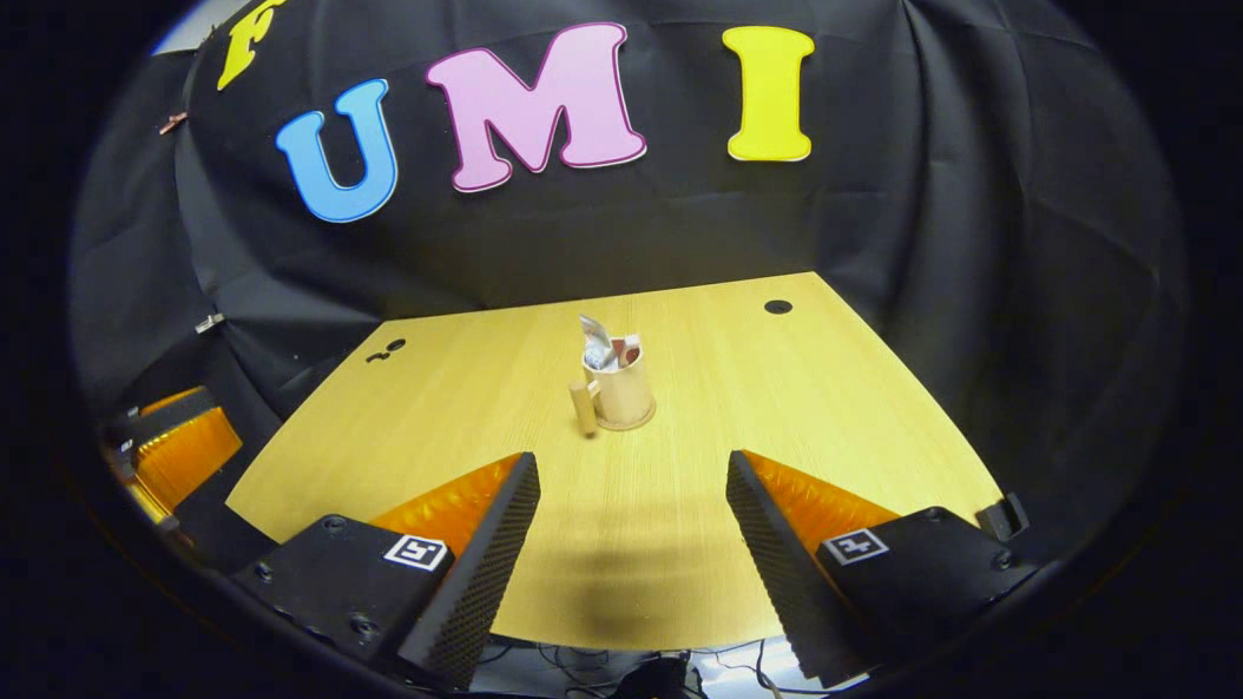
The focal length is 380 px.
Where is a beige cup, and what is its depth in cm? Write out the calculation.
Position in the image: (610, 399)
Edges: (574, 405), (649, 385)
Size in pixels = sqrt((649 - 574)**2 + (405 - 385)**2) = 78 px
Real size ~ 9.6 cm
Distance = focal length * real size / size in pixels = 380 * 9.6 / 78 = 46.8 cm
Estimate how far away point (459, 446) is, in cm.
46.1
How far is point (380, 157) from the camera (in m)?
0.591
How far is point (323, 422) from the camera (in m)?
0.517
